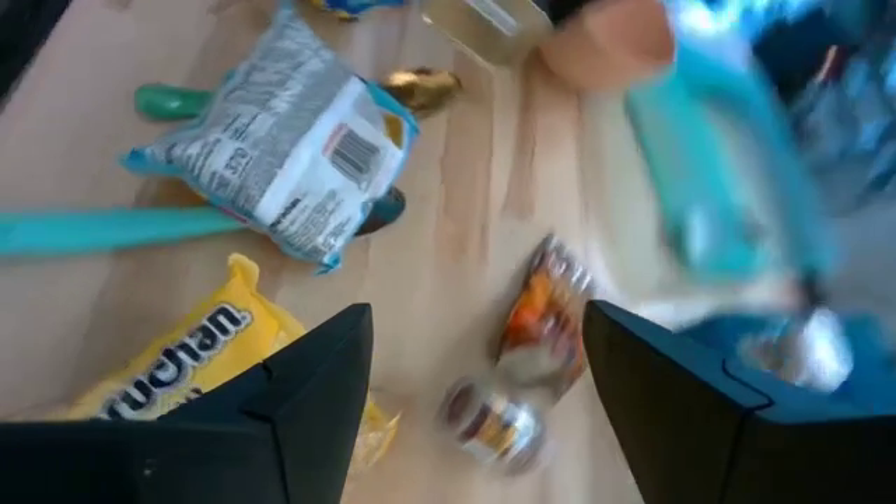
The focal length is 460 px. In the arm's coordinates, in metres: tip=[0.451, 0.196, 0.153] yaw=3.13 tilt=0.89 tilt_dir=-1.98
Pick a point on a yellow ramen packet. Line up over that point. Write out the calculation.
Yellow ramen packet: pixel (238, 328)
Going straight down, the gripper lands at: (335, 399)
Error right in the image ≈ -0.053 m
Error up in the image ≈ 0.020 m
Image right, in the arm's axes = (cos(yaw), sin(yaw)) = (cos(3.13), sin(3.13)) = (-1.000, 0.012)
Image up, in the arm's axes = (-sin(yaw), cos(yaw)) = (-0.012, -1.000)
Move = error right × image right + error up × image up = -0.053 × (-1.000, 0.012) + 0.020 × (-0.012, -1.000) = (0.053, -0.021) m
New position = tip + move = (0.451, 0.196) + (0.053, -0.021) = (0.504, 0.175) m
Length of the move = √(0.053² + (-0.021)²) = 0.057 m
Lined up to begin with (within 0.02 m)? 0.057 ≥ 0.02, so no
